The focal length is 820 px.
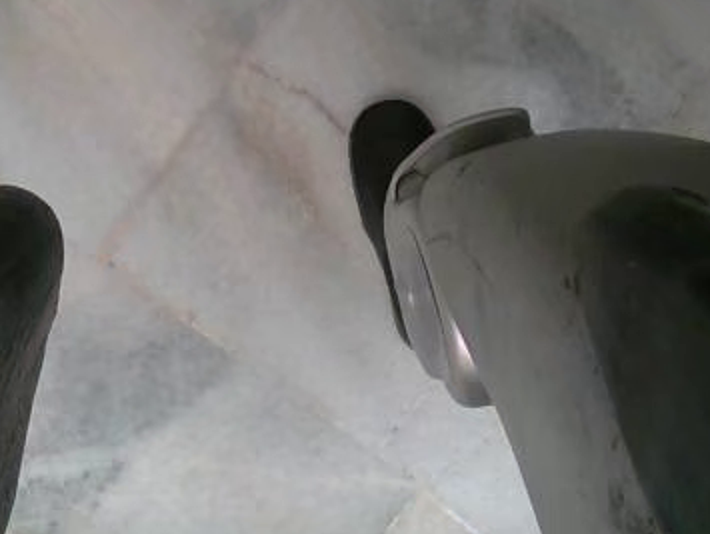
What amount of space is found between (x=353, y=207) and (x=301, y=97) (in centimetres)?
8.8

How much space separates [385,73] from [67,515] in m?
0.417

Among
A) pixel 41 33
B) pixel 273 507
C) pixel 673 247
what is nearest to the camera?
pixel 673 247

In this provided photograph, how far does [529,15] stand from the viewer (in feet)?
1.872

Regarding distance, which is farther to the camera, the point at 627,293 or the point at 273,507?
the point at 273,507

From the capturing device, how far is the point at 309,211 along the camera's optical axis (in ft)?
1.950

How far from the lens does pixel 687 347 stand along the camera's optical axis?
0.082 m

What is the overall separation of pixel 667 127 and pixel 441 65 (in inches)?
6.37

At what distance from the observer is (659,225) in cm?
9.4

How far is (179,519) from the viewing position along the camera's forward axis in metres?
0.639

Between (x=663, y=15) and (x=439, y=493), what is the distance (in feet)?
1.240

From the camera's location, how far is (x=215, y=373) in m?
0.618

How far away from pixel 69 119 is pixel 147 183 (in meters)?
0.075

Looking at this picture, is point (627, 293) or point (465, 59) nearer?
point (627, 293)

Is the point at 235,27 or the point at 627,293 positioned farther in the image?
the point at 235,27

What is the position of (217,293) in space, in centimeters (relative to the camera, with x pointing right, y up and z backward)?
(-10.3, -1.9, -60.6)

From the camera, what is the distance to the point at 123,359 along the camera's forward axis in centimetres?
61.5

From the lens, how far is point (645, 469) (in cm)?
9.5

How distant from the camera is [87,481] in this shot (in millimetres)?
633

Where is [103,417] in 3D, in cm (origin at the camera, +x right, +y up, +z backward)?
(-19.4, -11.5, -62.3)

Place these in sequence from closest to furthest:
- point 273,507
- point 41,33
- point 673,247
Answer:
point 673,247 < point 41,33 < point 273,507

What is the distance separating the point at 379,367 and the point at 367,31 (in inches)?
9.61

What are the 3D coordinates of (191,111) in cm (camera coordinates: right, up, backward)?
(-11.9, 11.3, -57.8)
